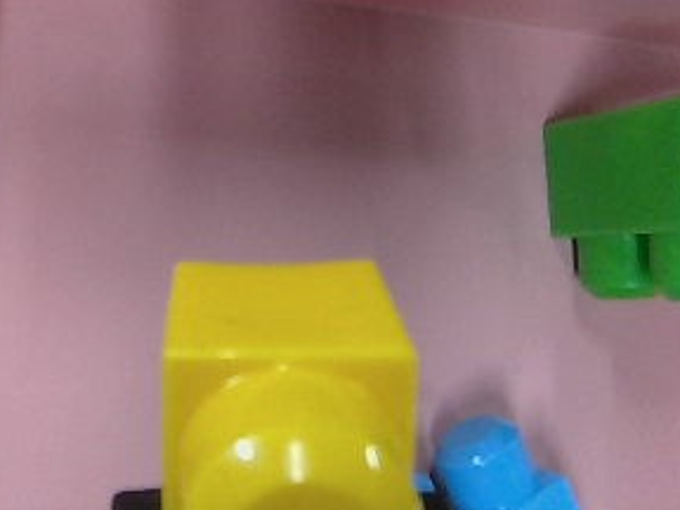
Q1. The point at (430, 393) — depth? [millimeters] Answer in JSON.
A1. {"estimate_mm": 357}

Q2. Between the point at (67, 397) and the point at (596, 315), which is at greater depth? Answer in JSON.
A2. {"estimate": "point at (596, 315)"}

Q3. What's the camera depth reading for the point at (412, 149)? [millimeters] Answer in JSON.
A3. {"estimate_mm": 353}

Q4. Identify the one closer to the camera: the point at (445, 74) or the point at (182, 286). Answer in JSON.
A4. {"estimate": "point at (182, 286)"}

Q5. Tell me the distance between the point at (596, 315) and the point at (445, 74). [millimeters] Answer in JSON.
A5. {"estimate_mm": 96}

